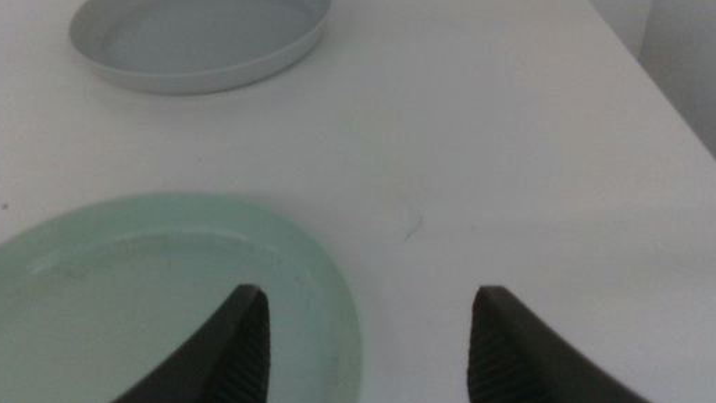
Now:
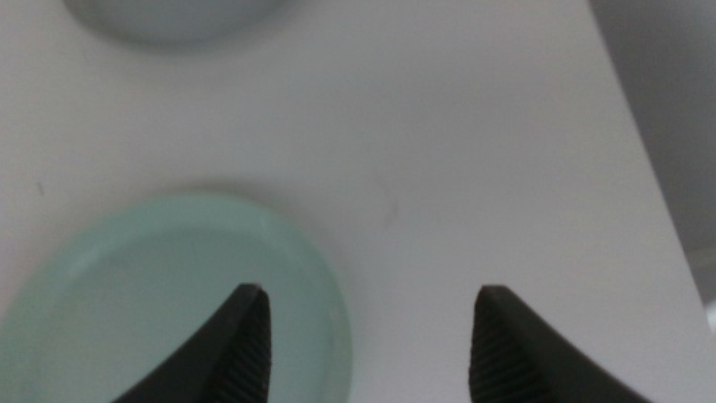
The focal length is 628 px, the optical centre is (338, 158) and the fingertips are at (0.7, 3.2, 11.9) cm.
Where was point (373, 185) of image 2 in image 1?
[390, 200]
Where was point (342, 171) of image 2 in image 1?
[355, 187]
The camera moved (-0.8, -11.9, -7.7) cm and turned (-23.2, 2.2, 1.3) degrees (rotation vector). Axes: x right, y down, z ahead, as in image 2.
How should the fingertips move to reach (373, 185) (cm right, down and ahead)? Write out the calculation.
Match in image 1: (390, 200)
Lens distortion: small
With the camera's turn undone = (390, 200) rotated by (23.2, -2.2, -1.3) degrees = (366, -64)
Shift in y = -64 - 185 = -249 px
Pixels from centre = -64 - 158 = -222 px
Depth = (focal length × move down - pixels from centre × move ahead) / shift = (628 × (-11.9) - (-222) × (-7.7)) / (-249) = (-7473.2 - 1709.4) / (-249) = -9182.6 / (-249) = 36.9 cm
Right of the camera = (x - centre x) × depth / focal length = (373 - 338) × 36.9 / 628 = 2.1 cm
Down from the camera = (y - centre y) × depth / focal length = (185 - 158) × 36.9 / 628 = 1.6 cm
From the fingertips = (right, down, depth) - fingertips = (2.1, 1.6, 36.9) - (0.7, 3.2, 11.9) = (1.4, -1.6, 25.0) cm
Is that point where the fingertips would close? no
